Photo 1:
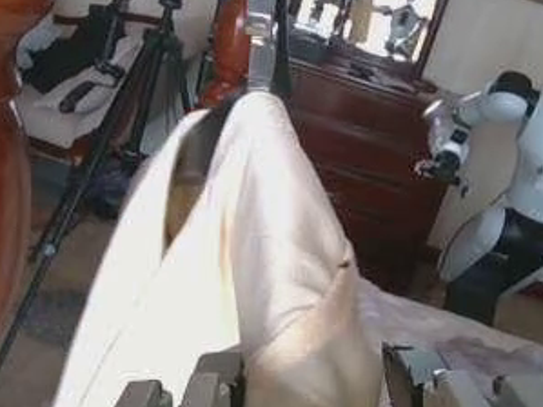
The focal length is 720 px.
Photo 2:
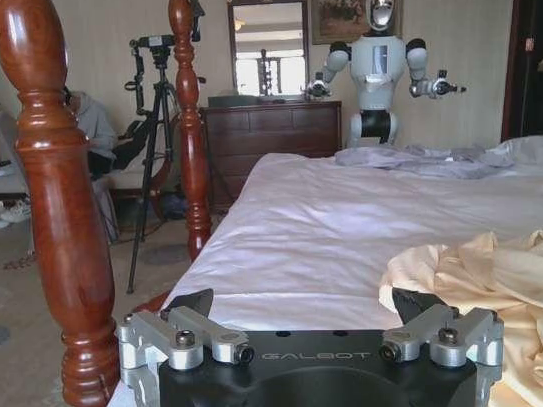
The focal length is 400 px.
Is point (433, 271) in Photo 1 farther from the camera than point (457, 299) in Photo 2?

yes

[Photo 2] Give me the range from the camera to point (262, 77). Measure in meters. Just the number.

3.60

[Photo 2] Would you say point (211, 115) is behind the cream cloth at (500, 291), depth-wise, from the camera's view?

yes

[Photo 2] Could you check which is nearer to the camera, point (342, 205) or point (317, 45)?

point (342, 205)

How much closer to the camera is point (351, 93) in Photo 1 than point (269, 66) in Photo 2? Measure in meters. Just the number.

0.51

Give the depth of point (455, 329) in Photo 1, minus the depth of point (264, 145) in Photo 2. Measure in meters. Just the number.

-1.67

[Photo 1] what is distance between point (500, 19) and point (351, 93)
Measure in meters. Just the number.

0.87

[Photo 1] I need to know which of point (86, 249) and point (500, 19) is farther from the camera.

point (500, 19)

